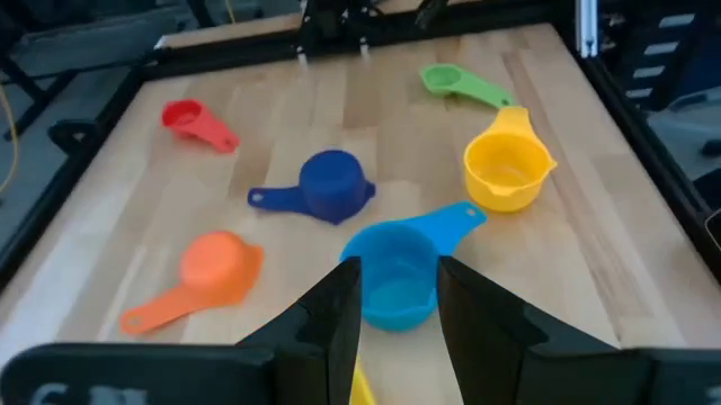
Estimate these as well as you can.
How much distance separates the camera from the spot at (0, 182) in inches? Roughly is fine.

Its depth is about 84 inches.

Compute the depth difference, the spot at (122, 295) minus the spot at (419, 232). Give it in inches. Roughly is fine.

Around 3 inches deeper.

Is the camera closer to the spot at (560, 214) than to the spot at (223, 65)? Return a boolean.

True

